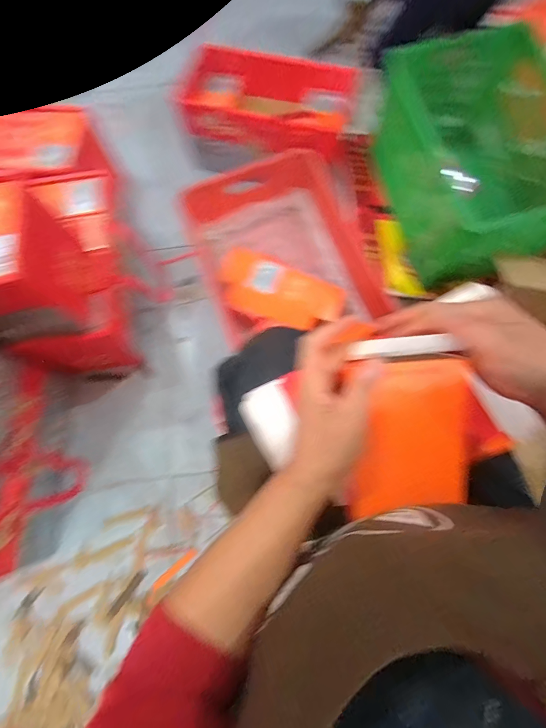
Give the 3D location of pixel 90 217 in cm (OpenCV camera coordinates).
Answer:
(-37.6, -30.1, 70.0)

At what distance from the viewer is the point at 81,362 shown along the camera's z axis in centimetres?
74.7

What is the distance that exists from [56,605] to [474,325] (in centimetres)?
91.9

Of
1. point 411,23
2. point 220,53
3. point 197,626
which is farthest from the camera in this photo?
point 411,23

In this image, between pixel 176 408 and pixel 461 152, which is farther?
pixel 461 152

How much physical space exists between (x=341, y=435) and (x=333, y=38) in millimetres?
1282

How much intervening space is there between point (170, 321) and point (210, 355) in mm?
144

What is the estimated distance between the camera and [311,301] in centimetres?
79.2

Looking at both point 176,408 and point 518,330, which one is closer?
point 518,330

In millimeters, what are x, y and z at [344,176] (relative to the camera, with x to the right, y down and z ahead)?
(198, -522, 947)

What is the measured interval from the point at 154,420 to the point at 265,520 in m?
0.61

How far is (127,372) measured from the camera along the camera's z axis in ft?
2.69

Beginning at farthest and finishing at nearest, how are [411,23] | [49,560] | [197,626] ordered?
1. [411,23]
2. [49,560]
3. [197,626]

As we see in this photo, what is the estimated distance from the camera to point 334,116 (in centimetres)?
89.0

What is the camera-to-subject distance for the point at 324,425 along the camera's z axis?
0.27 metres

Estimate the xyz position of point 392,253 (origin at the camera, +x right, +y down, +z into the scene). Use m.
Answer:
(0.318, -0.295, 0.908)

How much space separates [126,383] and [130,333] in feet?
0.39

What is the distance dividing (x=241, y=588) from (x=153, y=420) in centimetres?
62.3

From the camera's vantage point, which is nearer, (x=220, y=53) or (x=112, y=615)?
(x=112, y=615)

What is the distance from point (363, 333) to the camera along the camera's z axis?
0.27m

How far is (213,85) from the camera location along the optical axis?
86.3 cm

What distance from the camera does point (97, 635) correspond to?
711 mm

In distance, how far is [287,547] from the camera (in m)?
0.27
